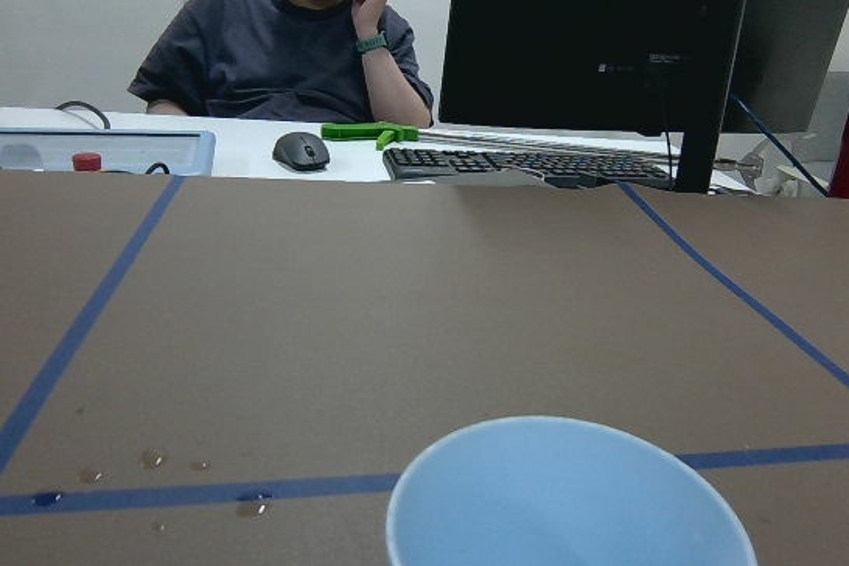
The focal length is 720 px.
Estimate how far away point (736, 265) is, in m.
0.55
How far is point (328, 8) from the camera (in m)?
1.32
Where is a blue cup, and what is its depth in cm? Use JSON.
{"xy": [540, 521], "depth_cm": 19.5}
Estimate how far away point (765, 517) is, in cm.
28.7
